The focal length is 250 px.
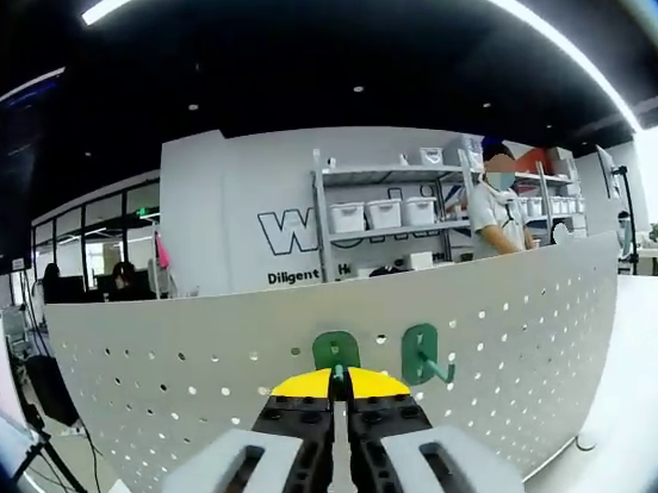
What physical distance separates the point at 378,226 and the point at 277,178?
3.988 ft

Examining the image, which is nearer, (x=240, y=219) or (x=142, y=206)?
(x=240, y=219)

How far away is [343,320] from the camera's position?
0.141 meters

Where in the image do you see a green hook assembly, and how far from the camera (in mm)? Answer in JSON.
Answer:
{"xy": [336, 348], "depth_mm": 131}

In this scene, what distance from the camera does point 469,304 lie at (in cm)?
14.8

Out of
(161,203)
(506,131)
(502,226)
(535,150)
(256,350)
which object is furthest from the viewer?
(535,150)

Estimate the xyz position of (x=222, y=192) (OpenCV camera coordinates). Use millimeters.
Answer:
(-1135, -578, 2477)

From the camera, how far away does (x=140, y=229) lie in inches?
111.53

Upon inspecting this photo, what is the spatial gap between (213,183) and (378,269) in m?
1.958

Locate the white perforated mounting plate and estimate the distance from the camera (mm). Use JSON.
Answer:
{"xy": [191, 375], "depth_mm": 133}

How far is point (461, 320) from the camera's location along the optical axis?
14.8cm

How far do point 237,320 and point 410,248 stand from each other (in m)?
2.875

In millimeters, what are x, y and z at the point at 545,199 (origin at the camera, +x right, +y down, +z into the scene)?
(2567, -581, 2143)

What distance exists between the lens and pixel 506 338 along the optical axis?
0.496ft

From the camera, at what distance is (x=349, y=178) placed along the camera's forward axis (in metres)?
2.375

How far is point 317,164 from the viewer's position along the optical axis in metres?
2.062

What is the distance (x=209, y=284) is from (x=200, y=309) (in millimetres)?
2557

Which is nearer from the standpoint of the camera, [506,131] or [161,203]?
[161,203]

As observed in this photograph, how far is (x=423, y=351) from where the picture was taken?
0.144m
